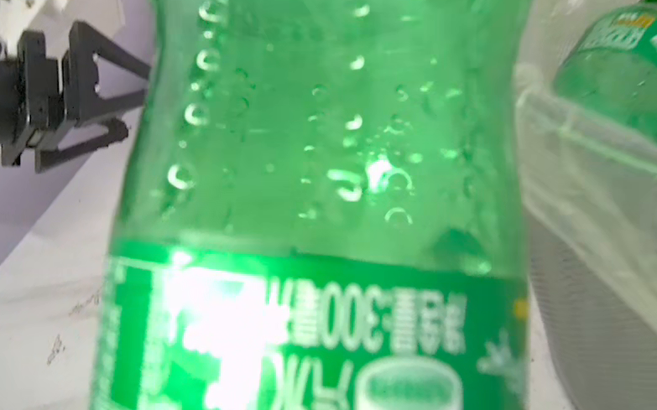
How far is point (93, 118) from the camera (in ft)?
1.219

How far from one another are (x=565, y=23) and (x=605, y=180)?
0.202 meters

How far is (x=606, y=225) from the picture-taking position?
160mm

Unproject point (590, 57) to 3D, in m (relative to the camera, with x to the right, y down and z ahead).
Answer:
(0.127, -0.069, 0.282)

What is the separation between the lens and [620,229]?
15.6 centimetres

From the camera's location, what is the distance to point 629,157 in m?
0.145

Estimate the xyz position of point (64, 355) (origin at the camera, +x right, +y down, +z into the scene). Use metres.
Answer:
(-0.260, 0.134, 0.551)

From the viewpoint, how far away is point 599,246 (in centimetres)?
16.9

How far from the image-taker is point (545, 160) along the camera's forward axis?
16.3 centimetres

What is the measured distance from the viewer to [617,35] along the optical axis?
281 millimetres

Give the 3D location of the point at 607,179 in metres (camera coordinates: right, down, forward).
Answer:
(0.070, -0.007, 0.151)

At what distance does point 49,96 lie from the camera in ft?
1.190

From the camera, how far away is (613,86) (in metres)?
0.270
